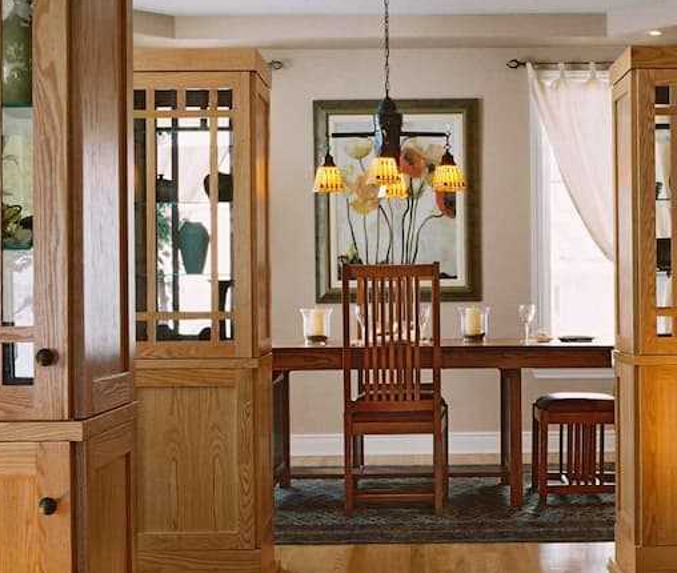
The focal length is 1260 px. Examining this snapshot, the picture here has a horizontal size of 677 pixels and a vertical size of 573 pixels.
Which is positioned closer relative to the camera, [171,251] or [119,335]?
[119,335]

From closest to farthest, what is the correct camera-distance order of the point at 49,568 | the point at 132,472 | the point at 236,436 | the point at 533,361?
the point at 49,568 < the point at 132,472 < the point at 236,436 < the point at 533,361

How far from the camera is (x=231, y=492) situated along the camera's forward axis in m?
4.61

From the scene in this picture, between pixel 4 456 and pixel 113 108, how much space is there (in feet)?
2.58

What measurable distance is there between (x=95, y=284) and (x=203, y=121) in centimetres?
230

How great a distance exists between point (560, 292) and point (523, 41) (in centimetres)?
162

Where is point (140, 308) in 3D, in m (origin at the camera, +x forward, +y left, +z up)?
(4.68, 0.71, -0.08)

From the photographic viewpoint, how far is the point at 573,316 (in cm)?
819

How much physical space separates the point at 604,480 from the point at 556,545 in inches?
55.8

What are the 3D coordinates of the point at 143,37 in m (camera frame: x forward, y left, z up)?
(7.75, 1.15, 1.47)

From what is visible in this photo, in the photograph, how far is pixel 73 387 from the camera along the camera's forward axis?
233 centimetres

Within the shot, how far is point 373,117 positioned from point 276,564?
396cm

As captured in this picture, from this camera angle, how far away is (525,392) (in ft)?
27.2

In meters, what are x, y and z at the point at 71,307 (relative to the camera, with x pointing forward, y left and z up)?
(2.35, 0.48, -0.04)

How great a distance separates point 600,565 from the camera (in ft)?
16.0

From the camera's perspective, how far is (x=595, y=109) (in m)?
8.16

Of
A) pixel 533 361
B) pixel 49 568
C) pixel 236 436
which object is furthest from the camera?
pixel 533 361

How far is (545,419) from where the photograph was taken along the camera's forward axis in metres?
6.29

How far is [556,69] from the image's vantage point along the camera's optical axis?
26.8 feet

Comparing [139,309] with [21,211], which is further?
[139,309]

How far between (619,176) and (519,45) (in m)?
3.36

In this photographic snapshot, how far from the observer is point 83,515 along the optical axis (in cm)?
233

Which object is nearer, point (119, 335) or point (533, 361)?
point (119, 335)
